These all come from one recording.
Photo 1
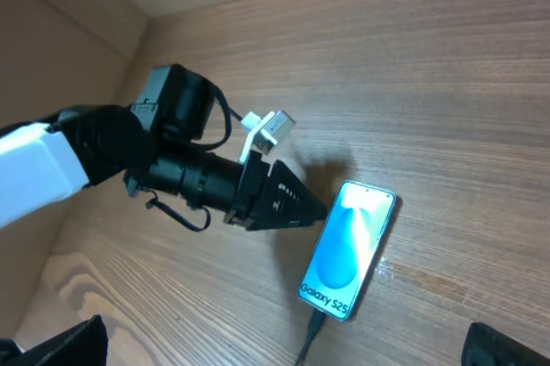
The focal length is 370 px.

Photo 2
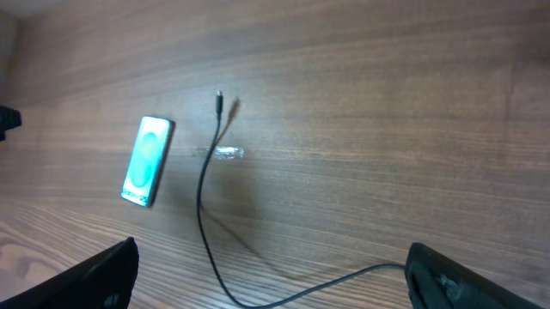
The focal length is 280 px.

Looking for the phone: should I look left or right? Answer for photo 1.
Right.

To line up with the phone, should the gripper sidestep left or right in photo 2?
Left.

